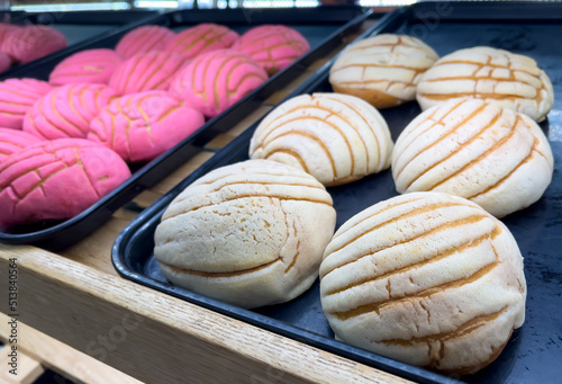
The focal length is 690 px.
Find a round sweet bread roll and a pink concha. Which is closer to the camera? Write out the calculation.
Round sweet bread roll: at (424, 283), depth: about 40.1 cm
Pink concha: at (144, 125), depth: about 60.4 cm
Depths: 40.1 < 60.4
Closer: round sweet bread roll
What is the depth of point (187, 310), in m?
0.422
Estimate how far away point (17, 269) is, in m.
0.478
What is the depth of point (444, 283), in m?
0.400
